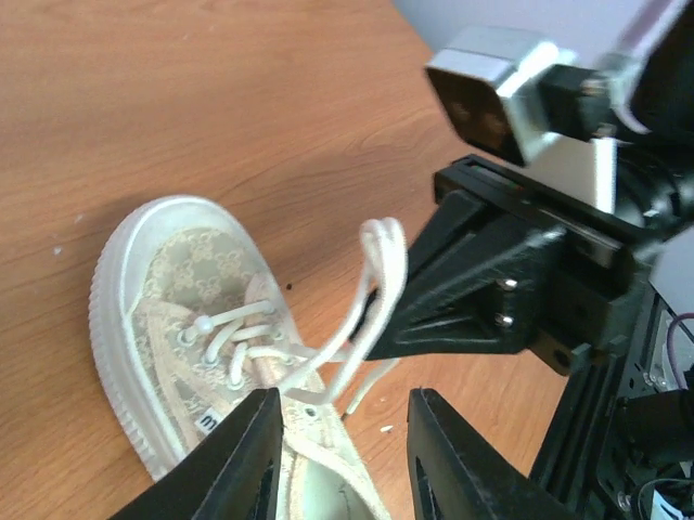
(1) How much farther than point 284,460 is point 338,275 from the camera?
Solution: about 6.1 in
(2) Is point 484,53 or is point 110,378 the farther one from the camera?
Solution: point 110,378
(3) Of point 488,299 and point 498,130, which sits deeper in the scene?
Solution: point 488,299
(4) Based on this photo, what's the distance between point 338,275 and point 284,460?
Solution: about 6.9 in
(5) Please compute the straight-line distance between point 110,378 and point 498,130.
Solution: about 8.1 in
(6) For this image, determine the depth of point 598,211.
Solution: about 6.2 in
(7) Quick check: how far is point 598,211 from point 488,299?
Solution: about 2.1 in
